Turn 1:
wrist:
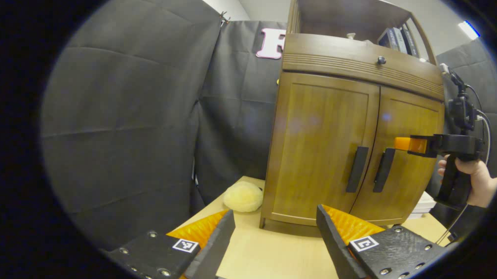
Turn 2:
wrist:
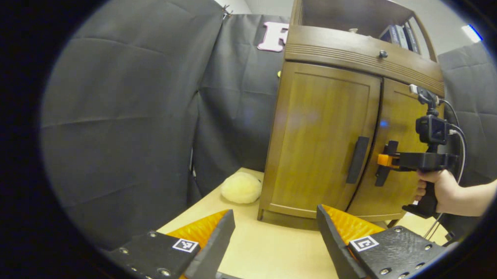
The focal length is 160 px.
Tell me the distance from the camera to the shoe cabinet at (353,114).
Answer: 35.5 cm
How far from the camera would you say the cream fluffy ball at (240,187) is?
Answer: 65.3 cm
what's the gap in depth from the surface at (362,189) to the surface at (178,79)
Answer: 42.2 cm
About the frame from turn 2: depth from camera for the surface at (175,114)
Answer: 84.2 cm
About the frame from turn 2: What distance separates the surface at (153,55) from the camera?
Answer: 60.2 cm
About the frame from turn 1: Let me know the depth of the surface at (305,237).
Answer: 47.7 cm
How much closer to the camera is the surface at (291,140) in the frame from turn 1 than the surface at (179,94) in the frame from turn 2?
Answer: 40.0 cm
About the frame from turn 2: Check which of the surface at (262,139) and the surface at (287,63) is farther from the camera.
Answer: the surface at (262,139)
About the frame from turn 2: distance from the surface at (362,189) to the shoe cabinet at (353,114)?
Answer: 27.0 cm
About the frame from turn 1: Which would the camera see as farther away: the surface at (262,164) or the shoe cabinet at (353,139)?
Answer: the surface at (262,164)
